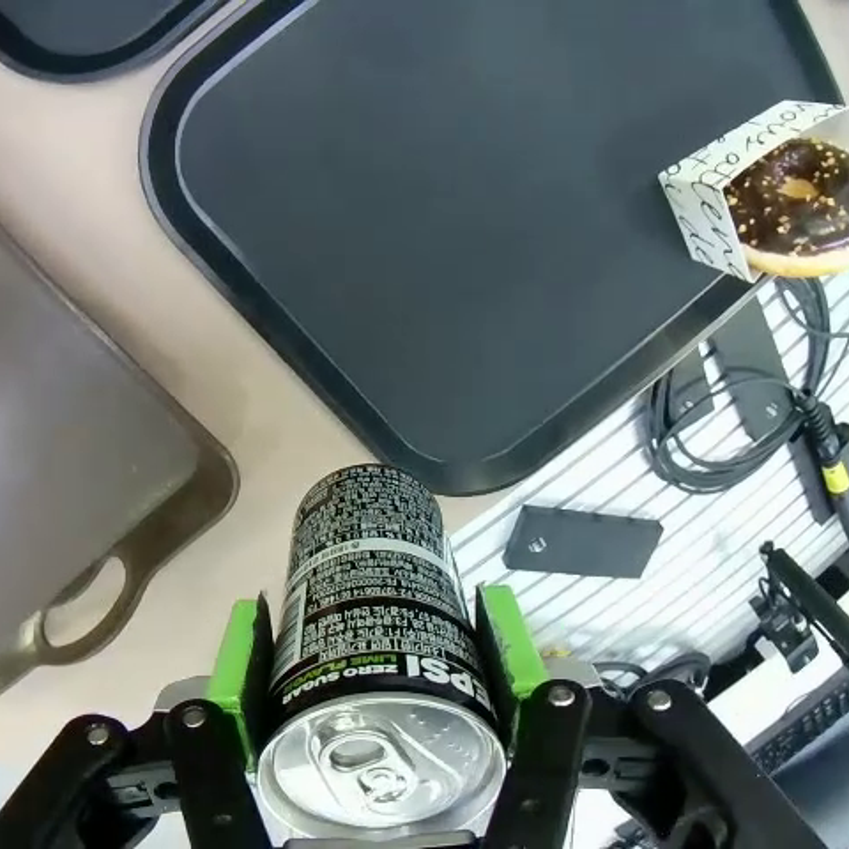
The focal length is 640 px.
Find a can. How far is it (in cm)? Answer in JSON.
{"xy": [382, 750], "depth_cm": 10.6}
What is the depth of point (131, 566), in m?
0.339
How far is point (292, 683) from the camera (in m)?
0.113
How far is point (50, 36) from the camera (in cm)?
22.5
